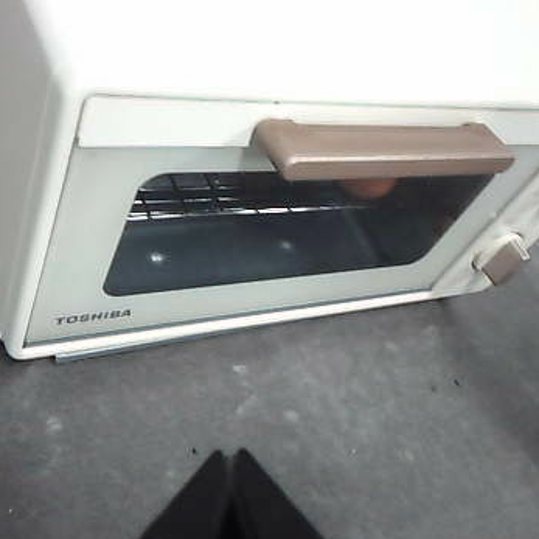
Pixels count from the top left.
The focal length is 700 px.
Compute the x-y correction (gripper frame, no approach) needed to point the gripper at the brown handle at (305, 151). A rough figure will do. Right by 3 cm, up by 3 cm.
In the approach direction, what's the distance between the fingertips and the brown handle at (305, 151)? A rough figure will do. 18 cm.
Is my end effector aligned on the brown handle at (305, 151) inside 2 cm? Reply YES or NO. NO.
